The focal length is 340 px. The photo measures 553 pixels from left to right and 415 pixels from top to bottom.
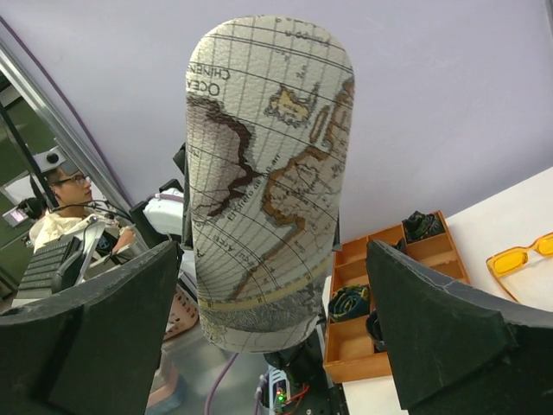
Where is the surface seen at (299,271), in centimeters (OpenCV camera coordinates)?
(0.9, 2.6, 14.0)

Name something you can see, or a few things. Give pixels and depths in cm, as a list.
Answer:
- orange sunglasses (518, 256): 56.3 cm

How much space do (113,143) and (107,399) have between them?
2.526 ft

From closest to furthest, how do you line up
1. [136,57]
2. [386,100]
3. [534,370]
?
[534,370], [136,57], [386,100]

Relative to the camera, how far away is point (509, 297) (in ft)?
1.773

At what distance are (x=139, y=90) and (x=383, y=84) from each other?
0.523 metres

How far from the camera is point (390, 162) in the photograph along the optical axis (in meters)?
0.794

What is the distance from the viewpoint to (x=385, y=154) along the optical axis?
785 millimetres

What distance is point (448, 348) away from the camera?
0.080 metres

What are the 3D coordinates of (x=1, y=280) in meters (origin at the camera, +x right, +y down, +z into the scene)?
(-2.694, 0.703, 3.269)

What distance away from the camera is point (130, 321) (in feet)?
0.325

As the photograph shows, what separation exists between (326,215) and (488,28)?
0.793 m

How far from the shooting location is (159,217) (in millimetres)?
488

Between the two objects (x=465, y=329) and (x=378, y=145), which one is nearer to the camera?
(x=465, y=329)

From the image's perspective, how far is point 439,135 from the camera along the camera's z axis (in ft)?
2.529

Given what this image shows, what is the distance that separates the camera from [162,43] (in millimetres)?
682

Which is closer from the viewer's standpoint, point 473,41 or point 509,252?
point 509,252

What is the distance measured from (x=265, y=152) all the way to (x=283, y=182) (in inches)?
0.50
